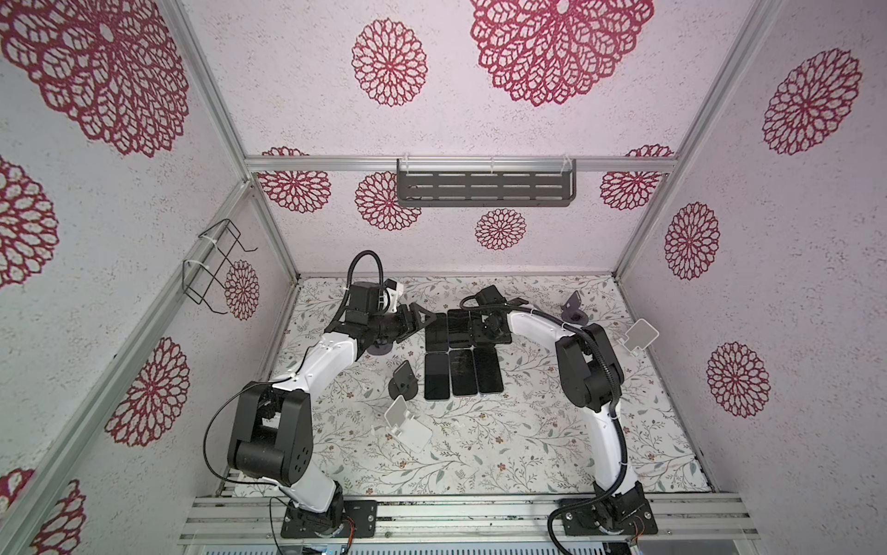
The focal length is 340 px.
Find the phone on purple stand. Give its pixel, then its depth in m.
(436, 336), 1.080 m
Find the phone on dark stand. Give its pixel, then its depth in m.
(436, 363), 1.001 m
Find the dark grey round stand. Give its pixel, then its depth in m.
(404, 383), 0.910 m
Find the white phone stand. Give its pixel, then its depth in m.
(416, 434), 0.874 m
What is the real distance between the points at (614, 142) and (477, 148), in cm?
37.0
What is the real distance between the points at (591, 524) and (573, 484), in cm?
8.5
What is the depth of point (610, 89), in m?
0.83
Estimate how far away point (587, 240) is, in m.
1.18
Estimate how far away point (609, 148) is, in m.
0.94
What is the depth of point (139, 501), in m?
0.64
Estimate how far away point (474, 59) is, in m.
0.78
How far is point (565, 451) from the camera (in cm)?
85.0
